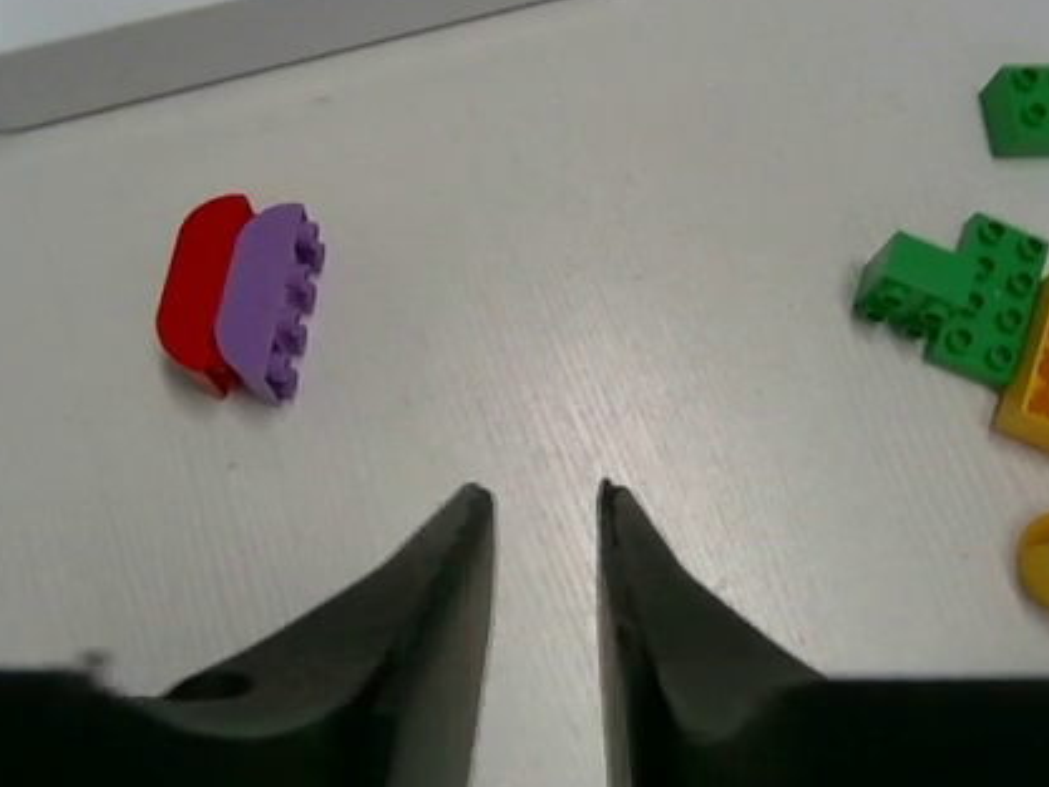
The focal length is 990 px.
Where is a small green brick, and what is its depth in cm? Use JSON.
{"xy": [1035, 119], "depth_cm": 38.0}
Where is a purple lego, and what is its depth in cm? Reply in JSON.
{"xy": [270, 295], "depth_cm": 32.1}
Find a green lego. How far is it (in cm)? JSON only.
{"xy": [979, 340], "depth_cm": 36.4}
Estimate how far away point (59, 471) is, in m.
0.329
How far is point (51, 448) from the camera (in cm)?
33.1
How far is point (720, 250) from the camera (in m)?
0.376
